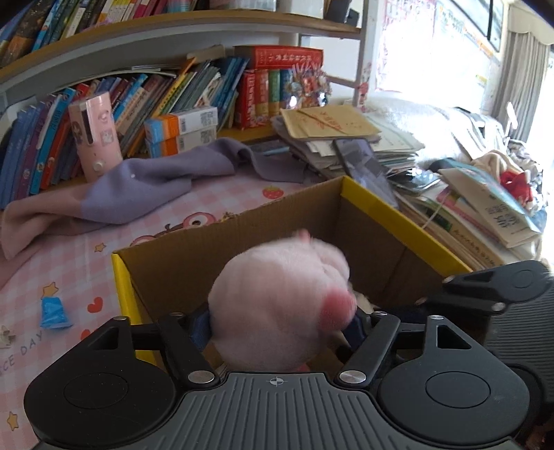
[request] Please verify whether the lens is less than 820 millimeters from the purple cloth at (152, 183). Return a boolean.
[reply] true
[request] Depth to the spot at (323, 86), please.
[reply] It's 585 millimeters away.
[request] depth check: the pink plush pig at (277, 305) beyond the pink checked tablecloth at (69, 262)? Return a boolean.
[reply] false
